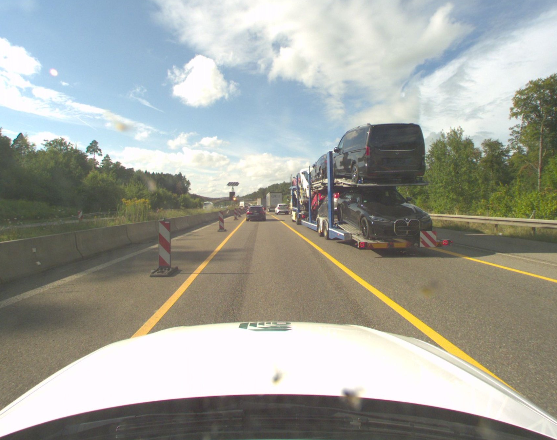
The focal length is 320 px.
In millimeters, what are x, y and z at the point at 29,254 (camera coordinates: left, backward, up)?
(5901, -7244, -808)

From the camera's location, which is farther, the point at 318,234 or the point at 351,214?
the point at 318,234

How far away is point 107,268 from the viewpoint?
7.89 meters

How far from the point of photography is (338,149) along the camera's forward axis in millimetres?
12375

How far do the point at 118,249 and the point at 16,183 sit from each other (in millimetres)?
53874

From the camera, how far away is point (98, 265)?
27.0 feet

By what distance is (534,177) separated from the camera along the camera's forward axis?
6476 centimetres

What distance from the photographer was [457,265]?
25.3 feet

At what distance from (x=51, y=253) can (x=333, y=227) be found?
29.3 feet

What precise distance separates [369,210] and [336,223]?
3.12 m

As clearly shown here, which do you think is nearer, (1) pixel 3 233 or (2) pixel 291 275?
(2) pixel 291 275

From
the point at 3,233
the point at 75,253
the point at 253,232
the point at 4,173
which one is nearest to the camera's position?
the point at 3,233

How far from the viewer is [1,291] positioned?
5.84 meters

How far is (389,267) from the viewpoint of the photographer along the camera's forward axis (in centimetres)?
756

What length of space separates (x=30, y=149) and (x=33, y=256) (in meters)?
69.1

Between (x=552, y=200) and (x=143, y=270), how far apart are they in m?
26.8

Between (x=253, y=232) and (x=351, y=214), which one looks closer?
(x=351, y=214)

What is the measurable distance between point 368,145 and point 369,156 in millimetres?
305

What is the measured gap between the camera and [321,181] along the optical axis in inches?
579

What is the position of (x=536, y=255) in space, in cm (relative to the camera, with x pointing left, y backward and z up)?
(-678, -889, -89)

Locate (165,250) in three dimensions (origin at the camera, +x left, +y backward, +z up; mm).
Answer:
(2610, -7200, -680)

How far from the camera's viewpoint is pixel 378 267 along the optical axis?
7.77 m

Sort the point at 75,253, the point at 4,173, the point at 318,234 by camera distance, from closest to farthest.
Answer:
the point at 75,253 < the point at 318,234 < the point at 4,173
